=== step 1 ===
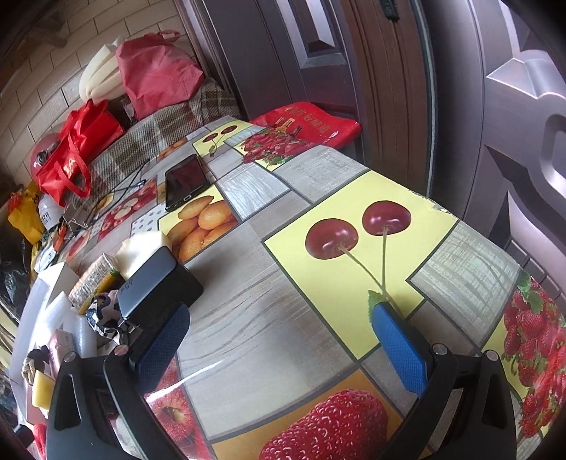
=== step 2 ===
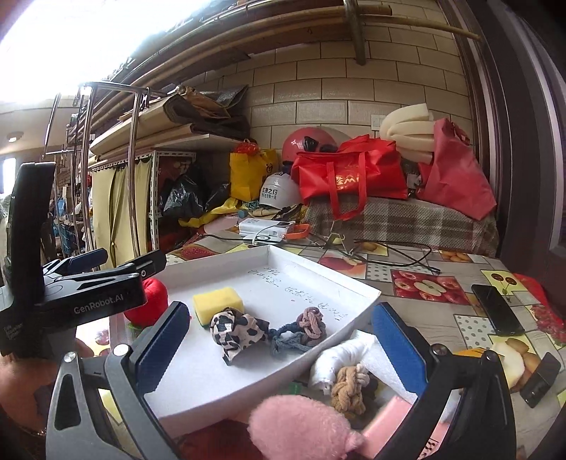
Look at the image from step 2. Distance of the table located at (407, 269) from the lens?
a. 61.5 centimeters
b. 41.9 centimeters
b.
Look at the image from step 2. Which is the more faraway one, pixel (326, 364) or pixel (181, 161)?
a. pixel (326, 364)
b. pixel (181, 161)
b.
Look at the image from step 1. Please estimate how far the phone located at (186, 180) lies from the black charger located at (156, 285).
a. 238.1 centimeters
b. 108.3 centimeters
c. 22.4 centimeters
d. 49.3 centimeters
c.
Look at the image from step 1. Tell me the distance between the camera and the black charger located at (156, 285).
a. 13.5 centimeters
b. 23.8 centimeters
a.
